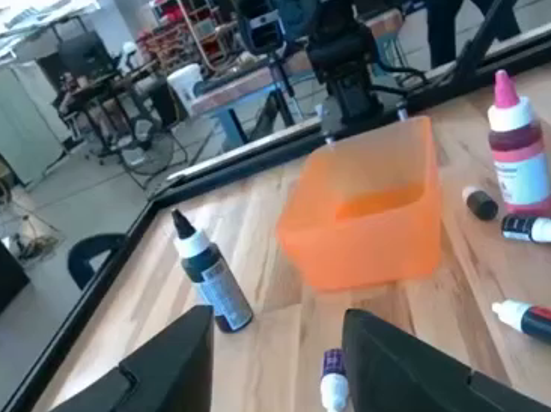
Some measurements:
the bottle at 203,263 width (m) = 0.033
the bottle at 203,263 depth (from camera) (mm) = 406
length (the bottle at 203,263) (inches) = 4.7
